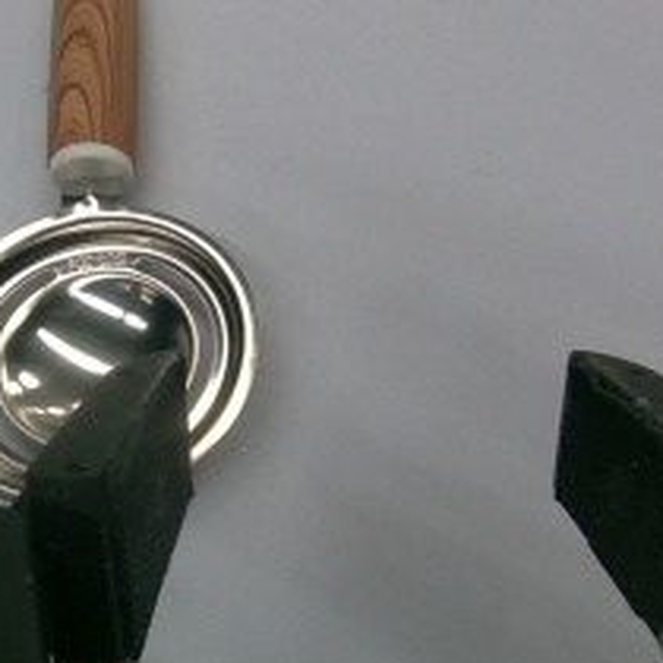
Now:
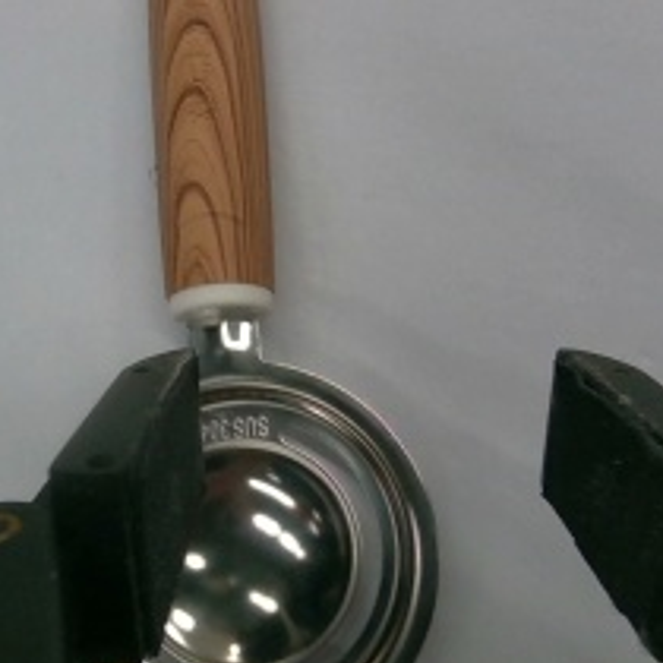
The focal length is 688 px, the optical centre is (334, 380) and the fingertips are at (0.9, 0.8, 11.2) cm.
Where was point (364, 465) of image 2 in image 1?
[208, 294]
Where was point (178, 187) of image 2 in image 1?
[61, 89]
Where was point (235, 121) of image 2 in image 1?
[109, 51]
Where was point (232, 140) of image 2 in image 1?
[107, 59]
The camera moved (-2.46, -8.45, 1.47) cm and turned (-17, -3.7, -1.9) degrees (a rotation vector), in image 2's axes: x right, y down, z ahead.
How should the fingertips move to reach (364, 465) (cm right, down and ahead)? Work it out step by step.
Same point in image 1: (208, 294)
Lens distortion: small
With the camera's turn undone = (208, 294) rotated by (17, 3.7, 1.9) degrees = (252, 70)
Shift in y = 70 - 465 = -395 px
Pixels from centre = 70 - 380 = -310 px
Depth = (focal length * move down - pixels from centre * move ahead) / shift = (688 * (-8.45) - (-310) * 1.47) / (-395) = (-5813.6 - (-455.7)) / (-395) = -5357.9 / (-395) = 13.6 cm
Right of the camera = (x - centre x) * depth / focal length = (364 - 334) * 13.6 / 688 = 0.6 cm
Down from the camera = (y - centre y) * depth / focal length = (465 - 380) * 13.6 / 688 = 1.7 cm
Offset = (right, down, depth) - fingertips = (0.6, 1.7, 13.6) - (0.9, 0.8, 11.2) = (-0.3, 0.9, 2.4) cm
If I closed now, would that point be between the fingertips? no
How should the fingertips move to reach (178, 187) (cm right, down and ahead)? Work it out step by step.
Same point in image 1: (61, 89)
Lens distortion: small
With the camera's turn undone = (61, 89) rotated by (17, 3.7, 1.9) degrees = (78, -194)
Shift in y = -194 - 187 = -381 px
Pixels from centre = -194 - 380 = -574 px
Depth = (focal length * move down - pixels from centre * move ahead) / shift = (688 * (-8.45) - (-574) * 1.47) / (-381) = (-5813.6 - (-843.78)) / (-381) = -4969.82 / (-381) = 13.0 cm
Right of the camera = (x - centre x) * depth / focal length = (178 - 334) * 13.0 / 688 = -2.9 cm
Down from the camera = (y - centre y) * depth / focal length = (187 - 380) * 13.0 / 688 = -3.6 cm
Offset = (right, down, depth) - fingertips = (-2.9, -3.6, 13.0) - (0.9, 0.8, 11.2) = (-3.8, -4.4, 1.8) cm
If I closed now, would that point be between the fingertips? no
